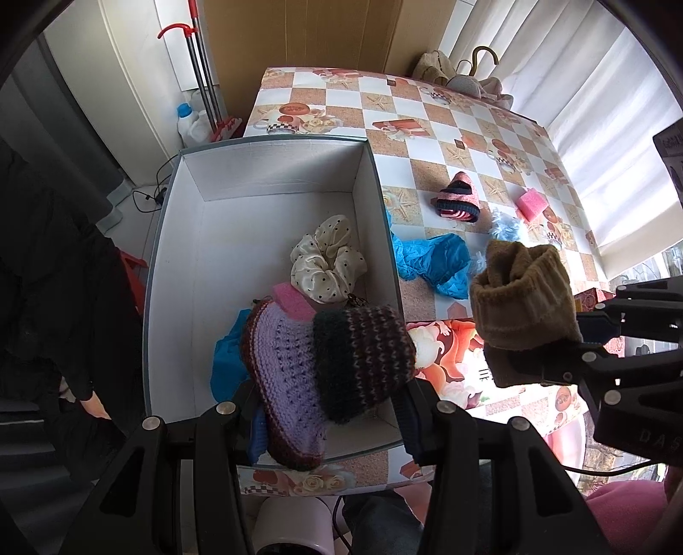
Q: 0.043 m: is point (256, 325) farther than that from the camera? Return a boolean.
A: True
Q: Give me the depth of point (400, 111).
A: Around 0.40 m.
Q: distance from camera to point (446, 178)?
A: I'd estimate 0.36 m.
